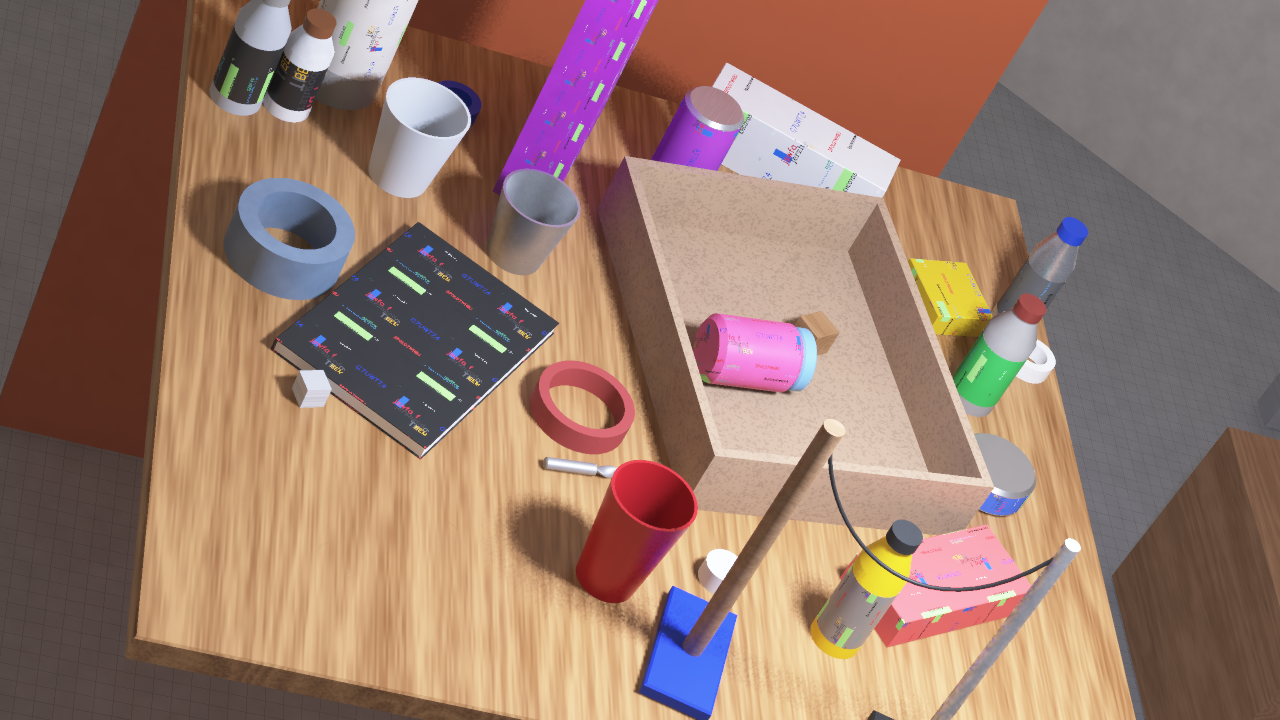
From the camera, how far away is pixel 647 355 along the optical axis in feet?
8.864

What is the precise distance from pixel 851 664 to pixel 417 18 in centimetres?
104.4

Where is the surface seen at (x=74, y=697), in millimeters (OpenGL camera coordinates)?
(-682, -407, -3372)

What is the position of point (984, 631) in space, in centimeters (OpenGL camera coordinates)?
(32.5, -25.6, -263.8)

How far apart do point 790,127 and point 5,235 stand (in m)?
1.384

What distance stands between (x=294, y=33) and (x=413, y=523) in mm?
548

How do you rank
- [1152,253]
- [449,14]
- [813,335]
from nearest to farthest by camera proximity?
1. [813,335]
2. [449,14]
3. [1152,253]

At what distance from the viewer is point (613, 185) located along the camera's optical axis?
2.823 metres

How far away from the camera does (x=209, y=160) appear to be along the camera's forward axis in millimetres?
2671

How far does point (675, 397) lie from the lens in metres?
2.634

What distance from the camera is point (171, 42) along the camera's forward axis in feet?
10.524

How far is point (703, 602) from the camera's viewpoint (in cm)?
249.6

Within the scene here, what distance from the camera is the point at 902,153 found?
11.117ft

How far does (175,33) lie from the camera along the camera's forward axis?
319.9cm

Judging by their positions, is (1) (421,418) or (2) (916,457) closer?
(1) (421,418)

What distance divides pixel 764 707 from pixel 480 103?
0.752 meters

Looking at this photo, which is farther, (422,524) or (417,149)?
(417,149)
